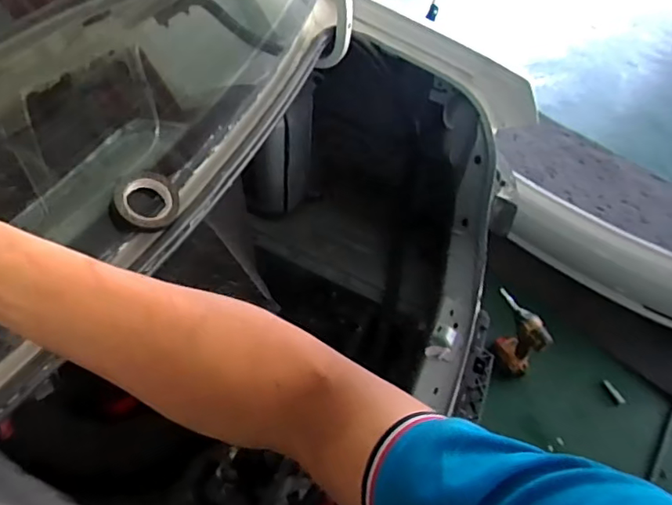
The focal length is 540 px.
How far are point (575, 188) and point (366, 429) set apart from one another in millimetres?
2337

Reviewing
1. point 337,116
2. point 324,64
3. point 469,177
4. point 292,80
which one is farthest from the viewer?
point 337,116

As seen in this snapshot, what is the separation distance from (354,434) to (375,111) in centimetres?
95.5

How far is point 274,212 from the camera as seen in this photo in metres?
1.395

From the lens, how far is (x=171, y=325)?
1.064 ft

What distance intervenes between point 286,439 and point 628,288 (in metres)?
1.494

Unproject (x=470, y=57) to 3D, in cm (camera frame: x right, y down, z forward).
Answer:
(25.5, -37.0, 103.4)

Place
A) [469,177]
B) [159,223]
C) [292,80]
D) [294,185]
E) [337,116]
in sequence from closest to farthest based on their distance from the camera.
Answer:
[159,223] < [292,80] < [469,177] < [337,116] < [294,185]

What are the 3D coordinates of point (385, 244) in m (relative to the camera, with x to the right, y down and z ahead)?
(0.121, -0.020, 1.324)

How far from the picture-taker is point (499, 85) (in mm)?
992

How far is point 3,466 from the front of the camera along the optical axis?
1.044m

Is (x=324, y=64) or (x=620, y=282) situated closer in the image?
(x=324, y=64)

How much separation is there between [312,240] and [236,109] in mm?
683

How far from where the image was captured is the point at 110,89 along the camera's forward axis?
3.403 ft

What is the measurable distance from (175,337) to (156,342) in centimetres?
1.2

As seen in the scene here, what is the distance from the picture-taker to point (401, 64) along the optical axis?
1058mm

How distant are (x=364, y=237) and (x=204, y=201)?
729mm

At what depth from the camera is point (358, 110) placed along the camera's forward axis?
3.926 ft

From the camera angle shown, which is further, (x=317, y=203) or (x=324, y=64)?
(x=317, y=203)

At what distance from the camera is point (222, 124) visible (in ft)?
2.367

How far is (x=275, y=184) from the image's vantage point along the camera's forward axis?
133.9 cm

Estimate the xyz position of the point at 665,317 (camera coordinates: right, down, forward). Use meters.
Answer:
(0.979, 0.192, 1.618)

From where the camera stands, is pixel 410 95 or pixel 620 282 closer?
pixel 410 95
